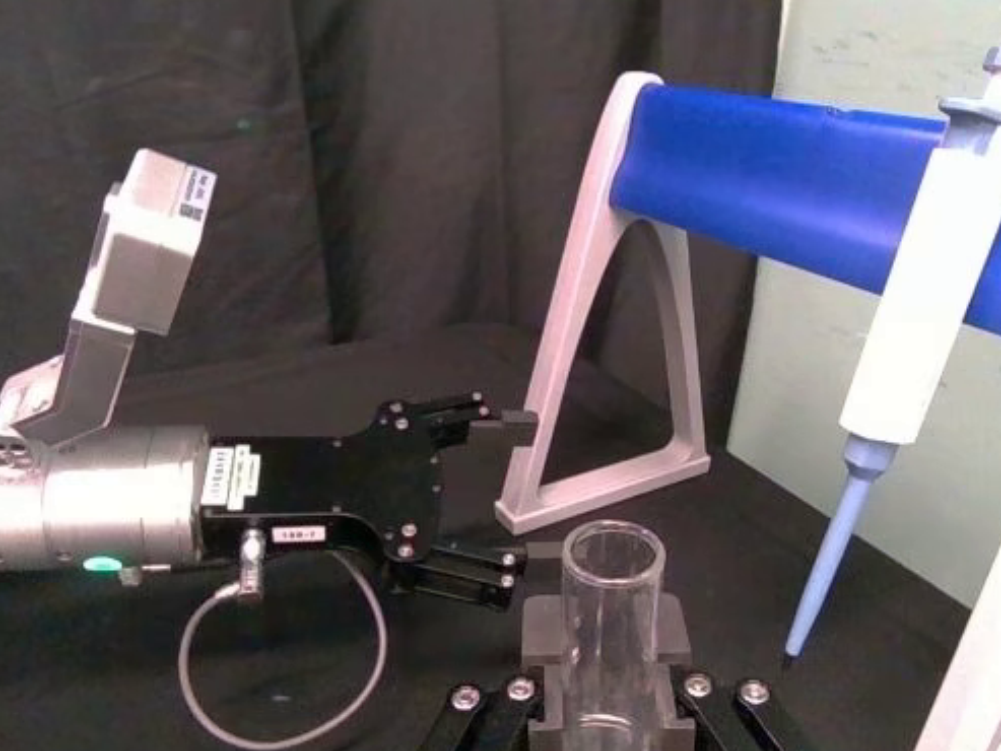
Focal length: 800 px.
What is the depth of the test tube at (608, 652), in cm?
13.5
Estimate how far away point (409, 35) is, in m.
0.720
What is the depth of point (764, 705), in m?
0.137
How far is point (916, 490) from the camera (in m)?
0.831
